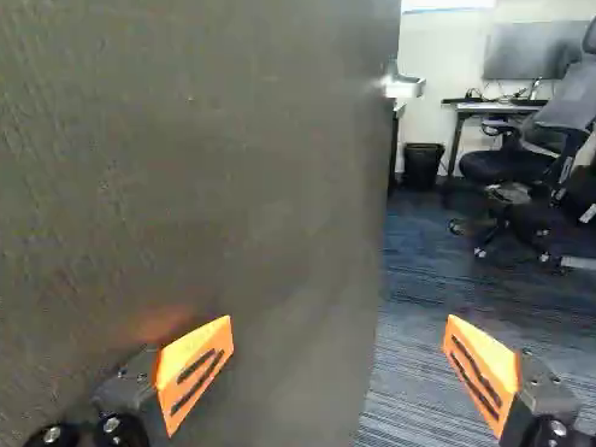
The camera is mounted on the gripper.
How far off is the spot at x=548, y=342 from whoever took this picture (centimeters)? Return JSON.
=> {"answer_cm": 104.5}
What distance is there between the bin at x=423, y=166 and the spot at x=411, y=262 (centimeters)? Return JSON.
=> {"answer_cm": 131.5}
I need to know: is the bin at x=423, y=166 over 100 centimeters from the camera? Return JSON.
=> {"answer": true}
